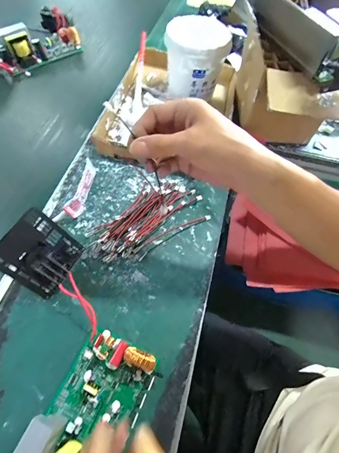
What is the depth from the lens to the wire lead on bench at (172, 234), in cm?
42.7
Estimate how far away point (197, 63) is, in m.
0.49
